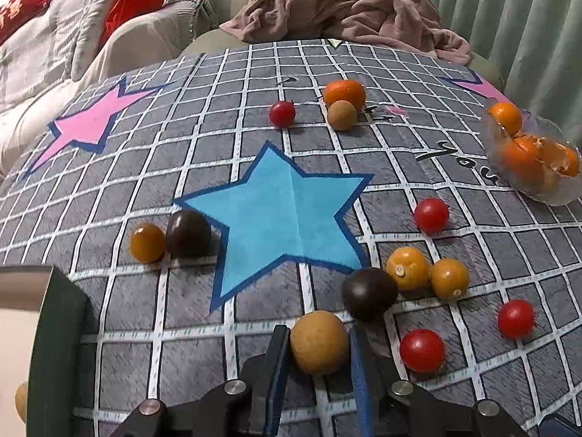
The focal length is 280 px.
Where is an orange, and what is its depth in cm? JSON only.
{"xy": [344, 92], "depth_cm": 21.6}
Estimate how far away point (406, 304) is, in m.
0.14
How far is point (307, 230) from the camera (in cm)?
16.4
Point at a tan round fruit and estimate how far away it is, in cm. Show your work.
Pixel: (319, 342)
Edge pixels: (309, 312), (330, 373)
Apparent size = √((330 - 309)² + (373 - 312)²) = 65 px
Physical size ≈ 2.7 cm
Distance from the camera = focal length × physical size / apparent size = 280 × 2.7 / 65 = 11.6 cm
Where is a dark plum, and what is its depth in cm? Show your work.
Pixel: (368, 293)
Edge pixels: (348, 311), (388, 273)
Apparent size = √((388 - 348)² + (311 - 273)²) = 55 px
Physical size ≈ 2.5 cm
Distance from the camera = focal length × physical size / apparent size = 280 × 2.5 / 55 = 12.7 cm
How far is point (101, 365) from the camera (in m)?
0.11
